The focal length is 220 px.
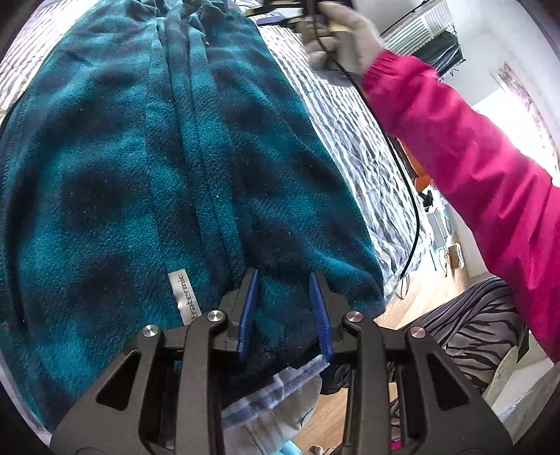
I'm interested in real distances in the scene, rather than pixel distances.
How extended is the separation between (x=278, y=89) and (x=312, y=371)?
0.832ft

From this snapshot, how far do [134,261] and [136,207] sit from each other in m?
0.029

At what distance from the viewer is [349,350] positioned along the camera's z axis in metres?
0.063

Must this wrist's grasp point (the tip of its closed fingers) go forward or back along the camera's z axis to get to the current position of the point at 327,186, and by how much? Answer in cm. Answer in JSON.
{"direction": "forward", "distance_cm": 3.8}

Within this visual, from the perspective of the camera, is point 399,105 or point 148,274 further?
point 399,105

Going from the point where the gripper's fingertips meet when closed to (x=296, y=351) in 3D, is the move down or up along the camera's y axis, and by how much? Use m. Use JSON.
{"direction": "down", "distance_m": 0.042}

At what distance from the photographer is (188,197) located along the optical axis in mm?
113

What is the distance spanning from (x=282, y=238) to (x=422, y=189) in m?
1.836

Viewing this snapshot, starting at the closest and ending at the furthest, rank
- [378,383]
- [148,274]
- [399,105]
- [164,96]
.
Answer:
[378,383], [148,274], [164,96], [399,105]

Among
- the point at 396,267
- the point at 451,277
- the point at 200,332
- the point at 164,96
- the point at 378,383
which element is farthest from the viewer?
the point at 451,277

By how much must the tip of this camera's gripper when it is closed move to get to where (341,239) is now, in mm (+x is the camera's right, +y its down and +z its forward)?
(45, -23, 25)

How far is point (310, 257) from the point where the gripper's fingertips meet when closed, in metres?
0.024

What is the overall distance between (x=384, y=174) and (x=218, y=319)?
351 mm

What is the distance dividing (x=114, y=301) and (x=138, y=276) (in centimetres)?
1.9

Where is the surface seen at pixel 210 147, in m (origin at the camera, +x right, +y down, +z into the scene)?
(-0.044, -0.048, 0.123)

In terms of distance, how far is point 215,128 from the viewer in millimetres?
130

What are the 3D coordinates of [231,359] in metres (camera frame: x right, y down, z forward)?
(-0.017, 0.048, 0.064)

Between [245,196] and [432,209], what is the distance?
1.820 meters

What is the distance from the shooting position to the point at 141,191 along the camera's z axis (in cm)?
9.8

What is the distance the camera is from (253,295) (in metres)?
0.096

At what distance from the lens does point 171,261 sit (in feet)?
0.318

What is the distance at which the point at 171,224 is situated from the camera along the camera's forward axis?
102mm

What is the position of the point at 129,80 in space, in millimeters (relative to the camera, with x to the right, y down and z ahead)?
(-114, -108, 105)

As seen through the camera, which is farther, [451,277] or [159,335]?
[451,277]

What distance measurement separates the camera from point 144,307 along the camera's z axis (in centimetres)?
8.3

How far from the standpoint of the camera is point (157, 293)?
89 millimetres

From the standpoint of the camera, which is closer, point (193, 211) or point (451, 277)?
point (193, 211)
